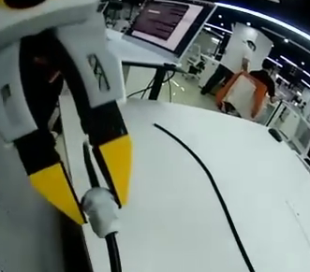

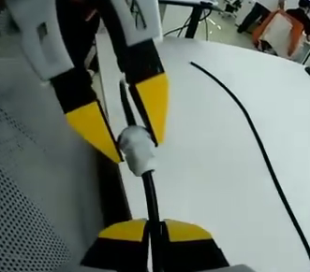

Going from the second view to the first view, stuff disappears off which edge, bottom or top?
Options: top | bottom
bottom
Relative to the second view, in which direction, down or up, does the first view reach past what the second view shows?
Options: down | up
up
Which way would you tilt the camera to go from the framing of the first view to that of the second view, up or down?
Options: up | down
down
